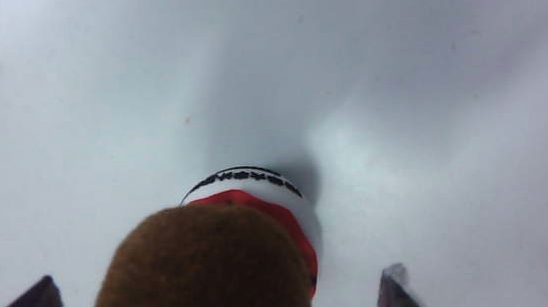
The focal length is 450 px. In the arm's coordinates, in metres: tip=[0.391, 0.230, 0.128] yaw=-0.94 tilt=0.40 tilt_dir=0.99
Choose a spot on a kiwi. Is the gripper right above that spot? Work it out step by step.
Kiwi: pixel (201, 275)
Going straight down, the gripper lands at: (218, 280)
Error right in the picture ≈ -0.003 m
Error up in the picture ≈ 0.003 m
Picture right, in the arm's axes = (cos(yaw), sin(yaw)) = (cos(-0.94), sin(-0.94)) = (0.590, -0.808)
Picture up, in the arm's axes = (-sin(yaw), cos(yaw)) = (0.808, 0.590)
Move = error right × picture right + error up × picture up = -0.003 × (0.590, -0.808) + 0.003 × (0.808, 0.590) = (0.001, 0.004) m
Target = tip + move = (0.391, 0.230) + (0.001, 0.004) = (0.392, 0.234) m
Distance to move = √(0.001² + 0.004²) = 0.004 m
Lined up (within 0.02 m)? 0.004 < 0.02, so yes
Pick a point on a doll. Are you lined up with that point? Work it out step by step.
Doll: pixel (303, 209)
Going straight down, the gripper lands at: (218, 280)
Error right in the picture ≈ 0.012 m
Error up in the picture ≈ -0.015 m (measured parallel to the ground, though from here the point appears above the landing spot)
Picture right, in the arm's axes = (cos(yaw), sin(yaw)) = (cos(-0.94), sin(-0.94)) = (0.590, -0.808)
Picture up, in the arm's axes = (-sin(yaw), cos(yaw)) = (0.808, 0.590)
Move = error right × picture right + error up × picture up = 0.012 × (0.590, -0.808) + (-0.015) × (0.808, 0.590) = (-0.005, -0.019) m
Target = tip + move = (0.391, 0.230) + (-0.005, -0.019) = (0.386, 0.211) m
Distance to move = √((-0.005)² + (-0.019)²) = 0.01965 m
Lined up (within 0.02 m)? 0.01965 < 0.02, so yes
